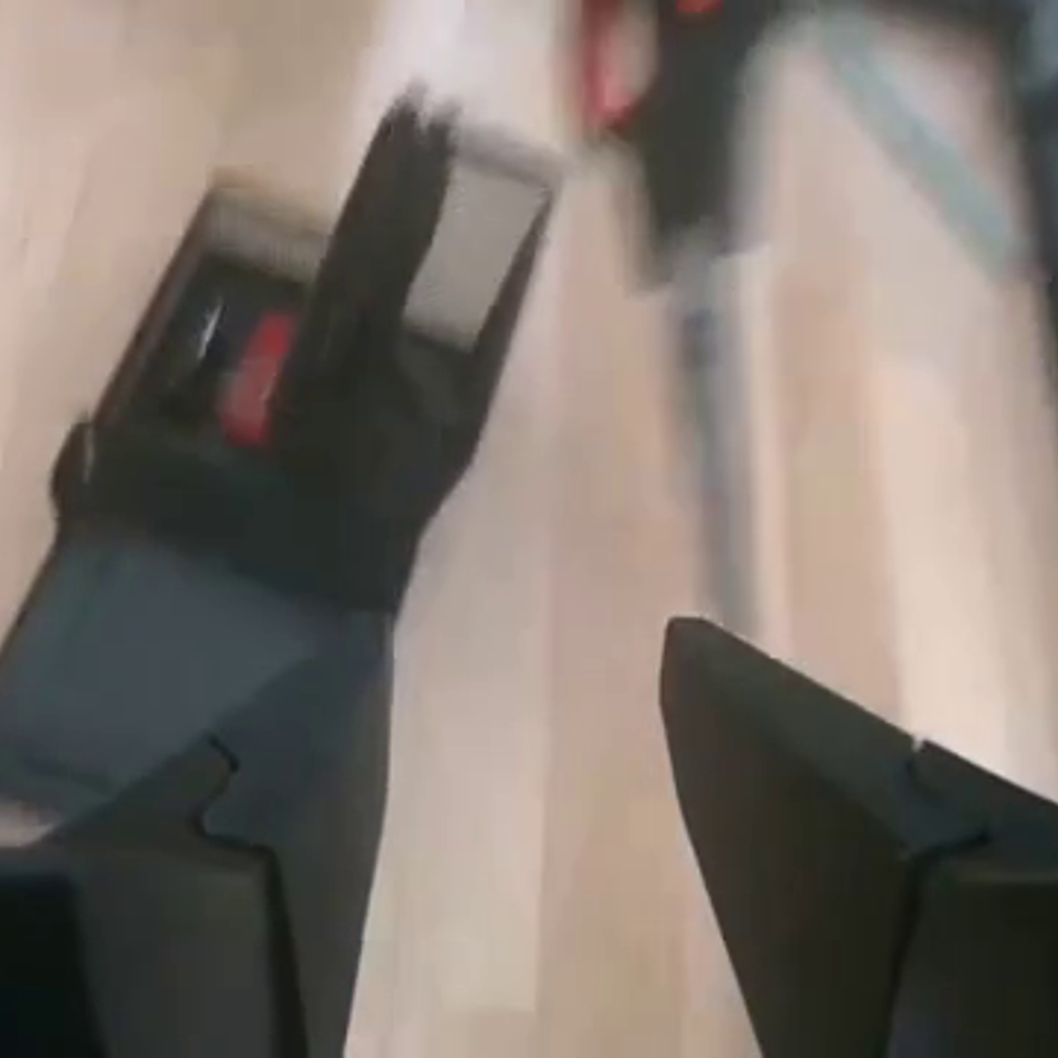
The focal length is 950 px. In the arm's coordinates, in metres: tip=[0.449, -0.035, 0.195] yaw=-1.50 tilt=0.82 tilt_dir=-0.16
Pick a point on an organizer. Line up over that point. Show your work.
Organizer: pixel (271, 442)
Going straight down, the gripper lands at: (314, 860)
Gap right in the image ≈ -0.025 m
Gap up in the image ≈ 0.126 m
Image right, in the arm's axes = (cos(yaw), sin(yaw)) = (cos(-1.50), sin(-1.50)) = (0.071, -0.997)
Image up, in the arm's axes = (-sin(yaw), cos(yaw)) = (0.997, 0.071)
Move = gap right × image right + gap up × image up = -0.025 × (0.071, -0.997) + 0.126 × (0.997, 0.071) = (0.124, 0.034) m
Goal = tip + move = (0.449, -0.035) + (0.124, 0.034) = (0.573, -0.001) m
Distance to move = √(0.124² + 0.034²) = 0.129 m
Lined up before the move (within 0.02 m)? 0.129 ≥ 0.02, so no
